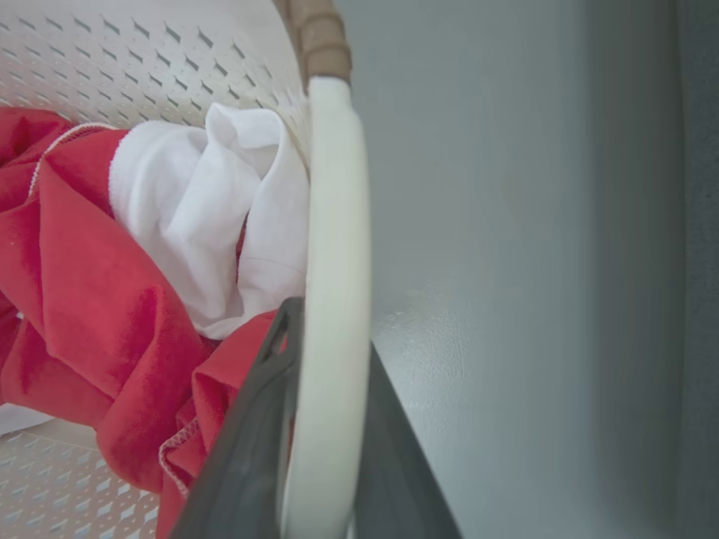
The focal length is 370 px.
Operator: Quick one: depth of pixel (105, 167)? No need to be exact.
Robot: Pixel (105, 167) sits about 15 cm away.
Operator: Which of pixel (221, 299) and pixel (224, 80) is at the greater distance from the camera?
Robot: Pixel (221, 299), by depth.
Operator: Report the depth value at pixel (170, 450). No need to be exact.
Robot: Around 13 cm.
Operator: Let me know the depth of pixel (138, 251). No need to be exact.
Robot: About 14 cm.
